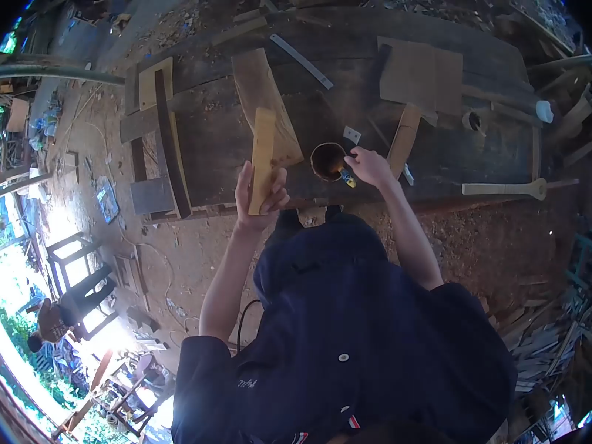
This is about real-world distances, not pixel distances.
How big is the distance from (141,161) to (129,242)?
1.300 meters

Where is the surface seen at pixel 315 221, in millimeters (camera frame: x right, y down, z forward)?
(127, -5, 1505)

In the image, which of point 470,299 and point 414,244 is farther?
point 414,244

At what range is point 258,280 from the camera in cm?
55.9

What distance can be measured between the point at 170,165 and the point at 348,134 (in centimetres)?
67.8

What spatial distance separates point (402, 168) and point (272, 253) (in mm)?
543

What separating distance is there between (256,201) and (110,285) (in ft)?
9.011

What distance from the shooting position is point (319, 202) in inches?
33.25

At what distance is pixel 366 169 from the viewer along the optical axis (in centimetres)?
51.5

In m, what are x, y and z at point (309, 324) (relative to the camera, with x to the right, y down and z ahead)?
(0.018, 0.141, 0.291)

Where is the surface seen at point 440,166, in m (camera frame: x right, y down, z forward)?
(0.549, -0.216, 0.726)

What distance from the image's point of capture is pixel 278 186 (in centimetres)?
42.8

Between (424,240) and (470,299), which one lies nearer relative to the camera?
(470,299)

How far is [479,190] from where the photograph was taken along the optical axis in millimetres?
805

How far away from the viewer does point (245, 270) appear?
0.466m

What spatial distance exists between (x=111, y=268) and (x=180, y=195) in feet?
6.661

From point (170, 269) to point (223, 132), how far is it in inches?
60.16

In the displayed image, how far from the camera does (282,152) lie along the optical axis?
71.1cm

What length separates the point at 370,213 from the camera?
1493 millimetres

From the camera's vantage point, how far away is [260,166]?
0.429 metres
